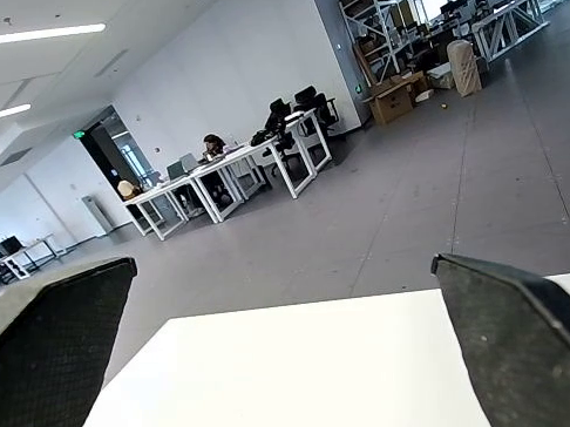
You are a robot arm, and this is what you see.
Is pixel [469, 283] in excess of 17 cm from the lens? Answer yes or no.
no

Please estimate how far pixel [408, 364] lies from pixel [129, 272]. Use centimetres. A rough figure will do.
The distance is about 35 cm.

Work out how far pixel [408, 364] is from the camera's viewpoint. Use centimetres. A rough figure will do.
I'd estimate 36 cm.

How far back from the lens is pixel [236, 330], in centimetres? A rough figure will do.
58 cm.

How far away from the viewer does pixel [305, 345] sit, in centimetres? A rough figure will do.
About 46 cm.

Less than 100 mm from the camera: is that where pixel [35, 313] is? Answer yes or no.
yes

